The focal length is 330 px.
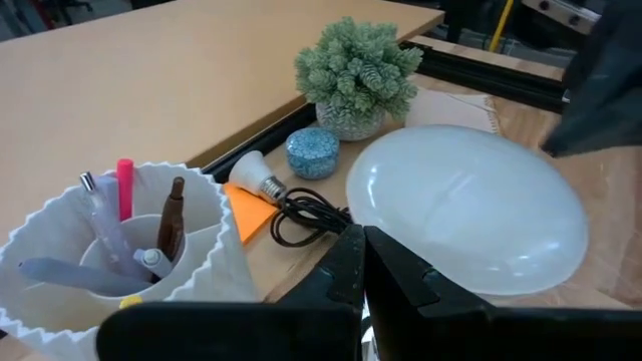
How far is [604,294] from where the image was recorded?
0.906ft

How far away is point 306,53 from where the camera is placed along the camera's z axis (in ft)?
1.27

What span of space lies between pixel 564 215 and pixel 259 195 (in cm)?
27.4

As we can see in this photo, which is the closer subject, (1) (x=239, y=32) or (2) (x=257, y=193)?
(2) (x=257, y=193)

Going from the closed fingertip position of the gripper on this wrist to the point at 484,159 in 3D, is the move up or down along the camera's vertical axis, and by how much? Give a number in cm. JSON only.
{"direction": "up", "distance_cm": 3.0}

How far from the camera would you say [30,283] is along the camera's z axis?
161 mm

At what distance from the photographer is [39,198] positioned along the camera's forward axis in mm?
371

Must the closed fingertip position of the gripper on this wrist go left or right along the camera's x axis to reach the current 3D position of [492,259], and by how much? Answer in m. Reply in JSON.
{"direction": "right", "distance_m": 0.054}

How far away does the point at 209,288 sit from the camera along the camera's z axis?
6.39 inches

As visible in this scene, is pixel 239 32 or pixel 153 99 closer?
pixel 153 99

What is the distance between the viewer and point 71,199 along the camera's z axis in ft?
0.64

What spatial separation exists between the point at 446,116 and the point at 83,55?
2.436 ft

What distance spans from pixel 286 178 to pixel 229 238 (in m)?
0.21

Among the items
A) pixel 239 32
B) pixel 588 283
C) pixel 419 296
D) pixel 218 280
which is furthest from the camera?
pixel 239 32

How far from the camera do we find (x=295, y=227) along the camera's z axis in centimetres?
33.2

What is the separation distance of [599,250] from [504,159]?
0.26 metres

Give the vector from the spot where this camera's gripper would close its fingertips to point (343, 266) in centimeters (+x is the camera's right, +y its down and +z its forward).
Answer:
(-0.6, 0.0, -3.6)

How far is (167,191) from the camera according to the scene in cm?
21.5

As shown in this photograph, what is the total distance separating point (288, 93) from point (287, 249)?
0.32 m

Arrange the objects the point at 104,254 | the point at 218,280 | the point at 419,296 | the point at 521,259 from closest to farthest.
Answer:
the point at 419,296
the point at 521,259
the point at 218,280
the point at 104,254

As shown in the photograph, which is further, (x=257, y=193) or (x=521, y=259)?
(x=257, y=193)

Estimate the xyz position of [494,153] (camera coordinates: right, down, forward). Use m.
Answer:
(0.078, -0.014, 0.149)

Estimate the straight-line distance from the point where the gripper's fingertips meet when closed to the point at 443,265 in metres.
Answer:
0.04

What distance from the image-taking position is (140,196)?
0.21m

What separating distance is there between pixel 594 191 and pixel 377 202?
1.195 ft

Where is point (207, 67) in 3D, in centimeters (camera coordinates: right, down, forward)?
(-22.7, -22.6, 62.9)

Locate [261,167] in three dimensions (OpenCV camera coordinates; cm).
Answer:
(-6.7, -1.7, 34.7)
